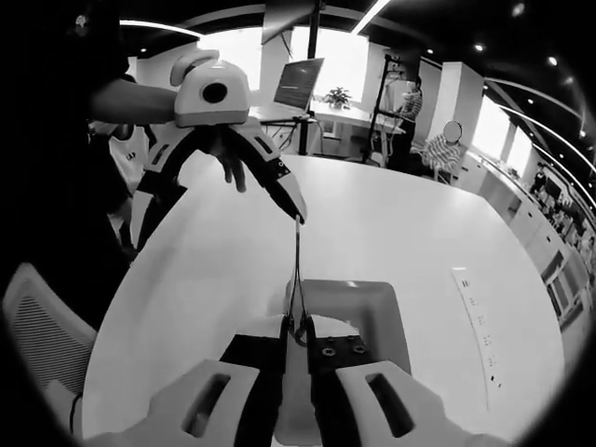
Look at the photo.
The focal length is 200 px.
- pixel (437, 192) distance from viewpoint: 0.561 m
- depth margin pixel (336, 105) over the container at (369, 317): 2.240 m
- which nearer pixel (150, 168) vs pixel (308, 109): pixel (150, 168)
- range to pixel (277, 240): 0.318 m
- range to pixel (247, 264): 0.276 m
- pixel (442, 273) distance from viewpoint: 0.287 m
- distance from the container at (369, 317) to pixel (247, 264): 0.183 m
